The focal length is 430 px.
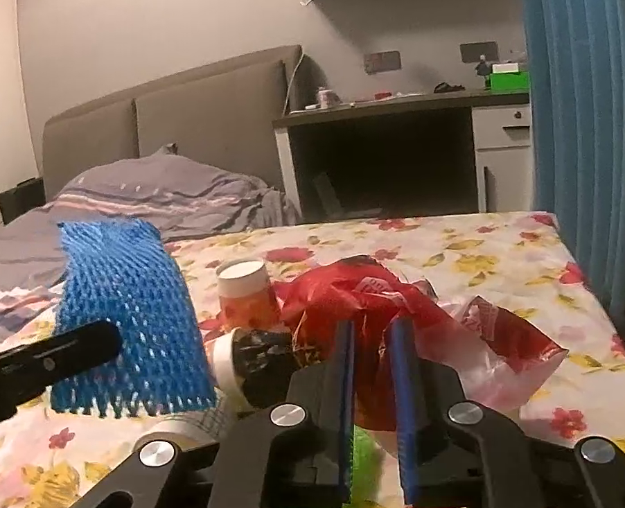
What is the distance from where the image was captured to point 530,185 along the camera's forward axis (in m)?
1.321

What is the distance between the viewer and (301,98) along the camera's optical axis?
1.857 metres

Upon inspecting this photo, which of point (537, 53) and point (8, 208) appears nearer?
point (537, 53)

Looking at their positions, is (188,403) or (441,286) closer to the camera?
(188,403)

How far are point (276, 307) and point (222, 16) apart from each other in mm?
2009

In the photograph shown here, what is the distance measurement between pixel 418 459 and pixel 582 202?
0.967m

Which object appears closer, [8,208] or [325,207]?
[325,207]

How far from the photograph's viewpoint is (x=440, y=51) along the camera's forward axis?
1745 mm

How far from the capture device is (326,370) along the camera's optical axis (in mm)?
97

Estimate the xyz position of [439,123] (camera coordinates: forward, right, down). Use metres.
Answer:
(1.504, 0.471, -0.493)

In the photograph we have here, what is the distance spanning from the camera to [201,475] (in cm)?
7.3

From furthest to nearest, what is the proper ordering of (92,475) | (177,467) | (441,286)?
(441,286), (92,475), (177,467)

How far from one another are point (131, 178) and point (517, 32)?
6.208ft

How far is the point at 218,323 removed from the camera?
49.5 centimetres

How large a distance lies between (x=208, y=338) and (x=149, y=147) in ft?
6.120

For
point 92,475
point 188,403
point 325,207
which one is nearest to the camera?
point 188,403

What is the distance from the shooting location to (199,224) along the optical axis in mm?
1410

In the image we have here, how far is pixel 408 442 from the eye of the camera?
7.4cm

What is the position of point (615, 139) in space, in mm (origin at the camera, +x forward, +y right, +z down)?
(539, 479, -180)

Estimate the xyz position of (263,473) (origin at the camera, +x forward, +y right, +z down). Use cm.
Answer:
(6.8, -1.0, 3.8)

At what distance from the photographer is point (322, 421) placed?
0.268 feet

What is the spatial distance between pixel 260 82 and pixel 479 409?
192.5 centimetres

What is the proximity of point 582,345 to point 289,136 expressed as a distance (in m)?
1.353
